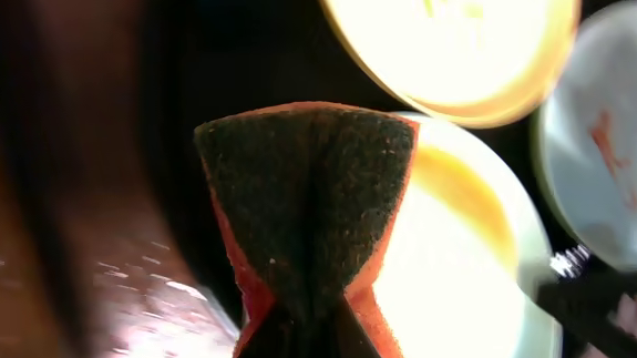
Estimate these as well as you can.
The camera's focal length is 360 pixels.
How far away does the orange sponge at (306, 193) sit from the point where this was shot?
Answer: 8.9 cm
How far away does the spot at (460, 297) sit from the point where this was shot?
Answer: 20.4 cm
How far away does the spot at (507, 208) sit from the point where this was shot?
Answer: 21.9 cm
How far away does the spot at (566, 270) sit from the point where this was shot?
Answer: 24.2 cm
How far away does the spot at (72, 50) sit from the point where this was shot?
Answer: 14.1 cm
